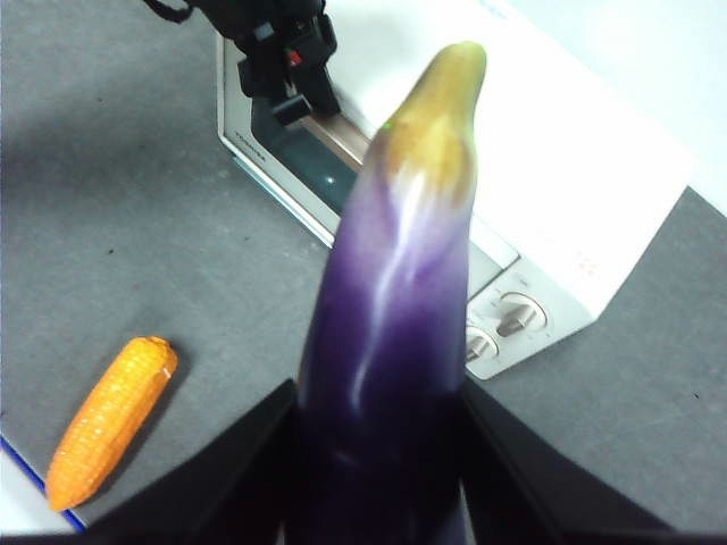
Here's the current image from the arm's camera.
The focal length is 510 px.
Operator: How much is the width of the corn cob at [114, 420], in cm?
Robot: About 4.5 cm
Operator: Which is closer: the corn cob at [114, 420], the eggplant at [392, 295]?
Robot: The eggplant
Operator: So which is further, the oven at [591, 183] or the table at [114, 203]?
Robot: The table
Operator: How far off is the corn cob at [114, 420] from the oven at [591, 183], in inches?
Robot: About 15.7 in
